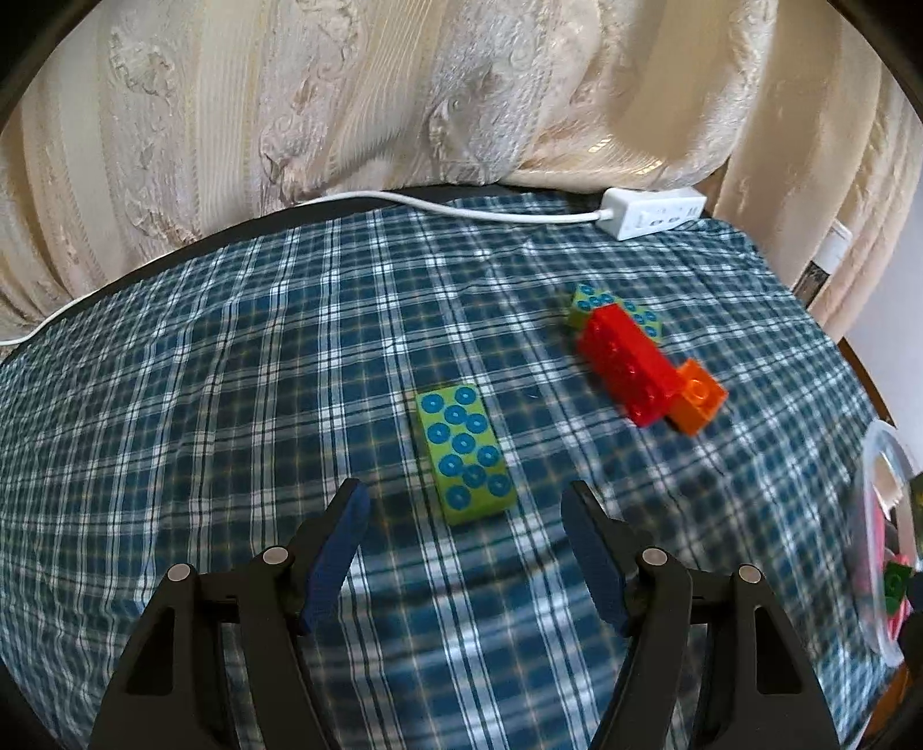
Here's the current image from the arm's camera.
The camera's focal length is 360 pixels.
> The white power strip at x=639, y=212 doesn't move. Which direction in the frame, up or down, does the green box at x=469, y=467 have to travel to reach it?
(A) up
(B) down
A
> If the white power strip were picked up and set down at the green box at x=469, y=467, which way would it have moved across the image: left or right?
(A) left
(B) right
A
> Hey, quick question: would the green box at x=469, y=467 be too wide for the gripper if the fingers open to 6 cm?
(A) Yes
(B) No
B
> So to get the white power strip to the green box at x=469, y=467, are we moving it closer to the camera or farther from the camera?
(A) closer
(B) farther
A
